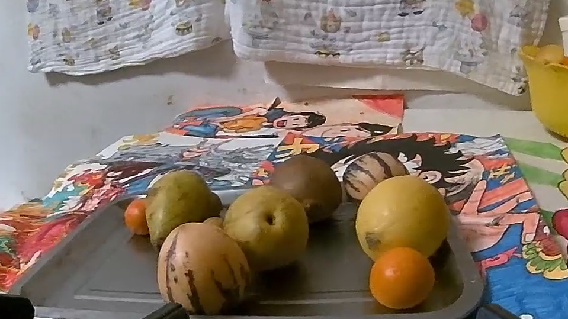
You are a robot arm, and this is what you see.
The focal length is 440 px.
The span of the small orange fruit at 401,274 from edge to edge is 3 centimetres.
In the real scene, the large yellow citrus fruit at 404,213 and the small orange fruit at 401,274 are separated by 4 centimetres, point to point.
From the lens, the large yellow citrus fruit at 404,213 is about 26 centimetres away.
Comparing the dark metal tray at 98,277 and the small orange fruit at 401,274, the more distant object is the dark metal tray.
